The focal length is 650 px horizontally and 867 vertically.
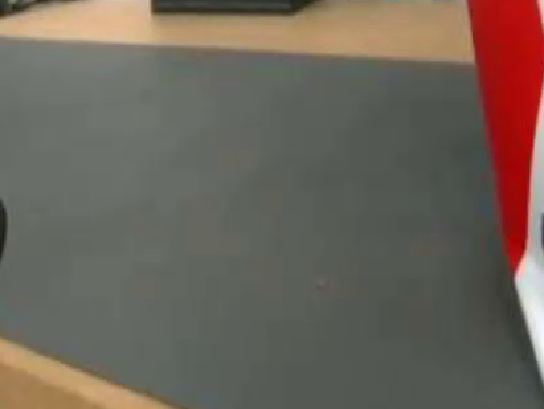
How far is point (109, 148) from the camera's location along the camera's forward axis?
466 millimetres

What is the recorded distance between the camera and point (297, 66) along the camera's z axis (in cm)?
59.7

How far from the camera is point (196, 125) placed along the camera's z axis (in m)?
0.491

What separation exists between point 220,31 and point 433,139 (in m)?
0.364

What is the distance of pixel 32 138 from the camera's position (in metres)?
0.490

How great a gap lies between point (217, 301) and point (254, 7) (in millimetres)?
534

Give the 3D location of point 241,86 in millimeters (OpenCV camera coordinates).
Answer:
(-28, -77, 563)

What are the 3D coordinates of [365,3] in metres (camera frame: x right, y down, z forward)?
(0.114, -0.187, 0.819)

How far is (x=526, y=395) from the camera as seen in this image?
0.805 feet

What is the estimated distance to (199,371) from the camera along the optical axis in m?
0.265

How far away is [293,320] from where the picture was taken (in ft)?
0.948

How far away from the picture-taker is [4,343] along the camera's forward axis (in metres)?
0.288

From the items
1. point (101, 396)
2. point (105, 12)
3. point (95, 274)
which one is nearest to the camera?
point (101, 396)

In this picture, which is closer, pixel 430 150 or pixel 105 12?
pixel 430 150

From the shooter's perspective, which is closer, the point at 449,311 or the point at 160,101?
the point at 449,311

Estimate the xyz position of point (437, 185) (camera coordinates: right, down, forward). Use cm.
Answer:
(9.6, -0.8, 38.8)

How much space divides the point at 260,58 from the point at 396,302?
36.8 cm

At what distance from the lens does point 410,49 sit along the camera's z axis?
63.2cm

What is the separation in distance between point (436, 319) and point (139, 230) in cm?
16.7

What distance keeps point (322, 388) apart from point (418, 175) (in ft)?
0.574

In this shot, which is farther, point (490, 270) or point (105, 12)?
point (105, 12)

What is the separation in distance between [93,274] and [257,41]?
398mm

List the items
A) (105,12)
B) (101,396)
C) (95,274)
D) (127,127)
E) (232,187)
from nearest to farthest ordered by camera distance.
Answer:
(101,396), (95,274), (232,187), (127,127), (105,12)
